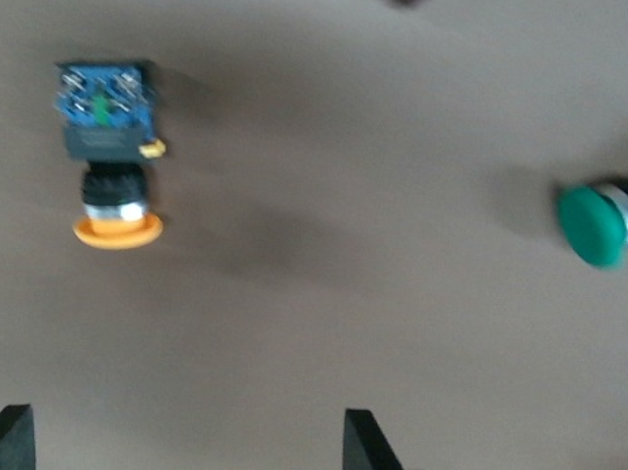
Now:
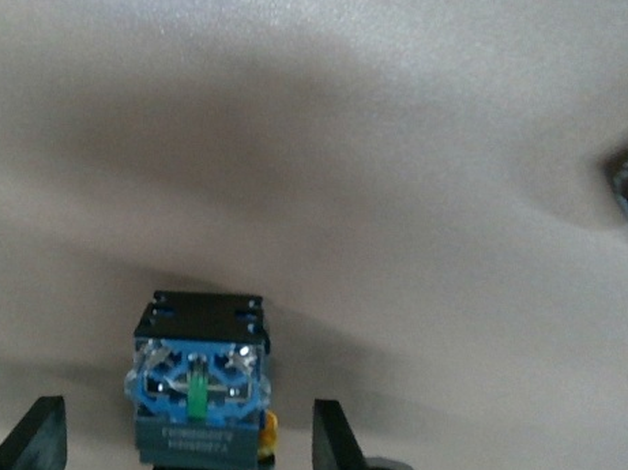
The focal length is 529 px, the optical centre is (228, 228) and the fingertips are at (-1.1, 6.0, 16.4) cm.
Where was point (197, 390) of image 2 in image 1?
[100, 106]
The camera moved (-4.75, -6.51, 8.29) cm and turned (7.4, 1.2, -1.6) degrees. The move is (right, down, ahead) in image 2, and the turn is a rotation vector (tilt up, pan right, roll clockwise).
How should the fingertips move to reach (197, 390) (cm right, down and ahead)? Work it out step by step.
In image 1: (100, 106)
Lens distortion: small
Corrected for the turn = (100, 106) rotated by (-7.4, -1.2, 1.6) degrees = (94, 172)
Disparity in y = 172 - 390 = -218 px
Pixels from centre = 172 - 228 = -56 px
Depth = (focal length * move down - pixels from centre * move ahead) / disparity = (529 * (-6.51) - (-56) * 8.29) / (-218) = (-3443.79 - (-464.24)) / (-218) = -2979.55 / (-218) = 13.7 cm
Right of the camera = (x - centre x) * depth / focal length = (197 - 228) * 13.7 / 529 = -0.8 cm
Down from the camera = (y - centre y) * depth / focal length = (390 - 228) * 13.7 / 529 = 4.2 cm
From the fingertips = (right, down, depth) - fingertips = (-0.8, 4.2, 13.7) - (-1.1, 6.0, 16.4) = (0.3, -1.8, -2.7) cm
Between the fingers? no
